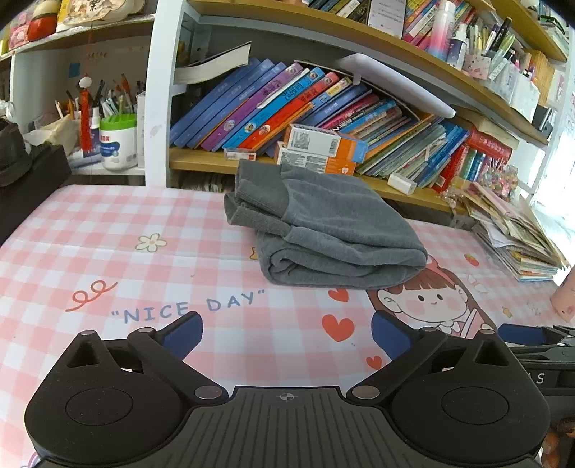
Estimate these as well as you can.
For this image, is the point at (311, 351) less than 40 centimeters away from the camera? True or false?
true
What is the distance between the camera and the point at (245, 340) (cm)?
about 22.3 centimeters
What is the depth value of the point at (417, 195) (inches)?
about 20.7 inches
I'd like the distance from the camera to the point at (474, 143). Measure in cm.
about 53.4 centimeters
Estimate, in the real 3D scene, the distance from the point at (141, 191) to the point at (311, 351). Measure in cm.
about 35.9 centimeters
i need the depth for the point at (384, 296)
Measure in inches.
about 12.0 inches
